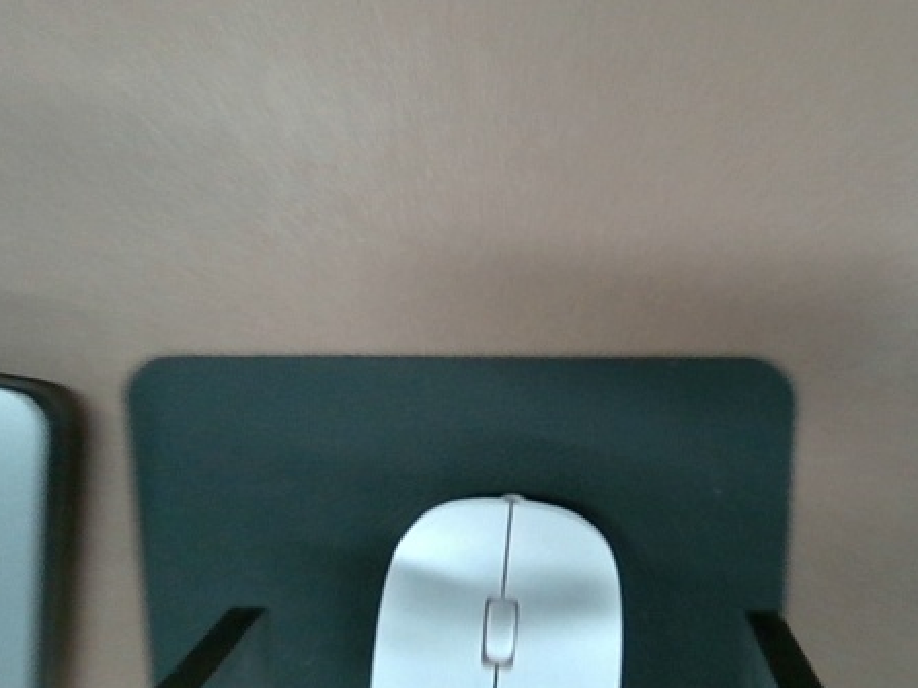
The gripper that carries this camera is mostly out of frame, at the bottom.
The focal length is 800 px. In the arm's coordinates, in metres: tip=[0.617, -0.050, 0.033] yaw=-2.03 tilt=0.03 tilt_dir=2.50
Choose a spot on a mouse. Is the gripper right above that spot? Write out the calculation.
Mouse: at (500, 602)
Spot straight below the gripper: (511, 609)
Error right in the picture ≈ -0.002 m
Error up in the picture ≈ 0.002 m
Picture right, in the arm's axes = (cos(yaw), sin(yaw)) = (cos(-2.03), sin(-2.03)) = (-0.443, -0.896)
Picture up, in the arm's axes = (-sin(yaw), cos(yaw)) = (0.896, -0.443)
Move = error right × picture right + error up × picture up = -0.002 × (-0.443, -0.896) + 0.002 × (0.896, -0.443) = (0.003, 0.001) m
Goal = tip + move = (0.617, -0.050) + (0.003, 0.001) = (0.620, -0.049) m
Distance to move = √(0.003² + 0.001²) = 0.003 m
Lined up (within 0.02 m)? 0.003 < 0.02, so yes
